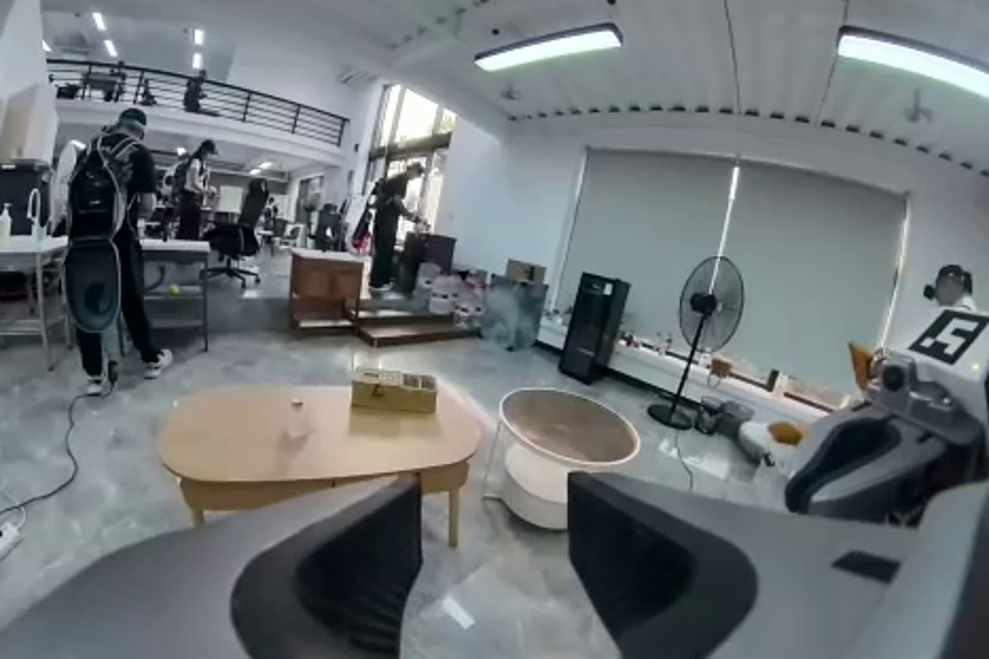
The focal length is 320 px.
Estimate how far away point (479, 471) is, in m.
1.663
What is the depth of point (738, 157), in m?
2.853
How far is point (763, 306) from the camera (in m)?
2.794
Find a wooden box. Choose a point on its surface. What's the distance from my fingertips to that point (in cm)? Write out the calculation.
Where the fingertips would meet: pixel (523, 460), depth ~ 11.0 cm
Wooden box: pixel (394, 388), depth ~ 114.4 cm
Forward = object depth - fingertip depth = 114.4 - 11.0 = 103.4 cm
Right of the fingertips ~ -40.6 cm
Down from the fingertips ~ 22.6 cm
Distance = sqrt(forward**2 + right**2 + down**2) = sqrt(103.4**2 + (-40.6)**2 + 22.6**2) = 113.4 cm
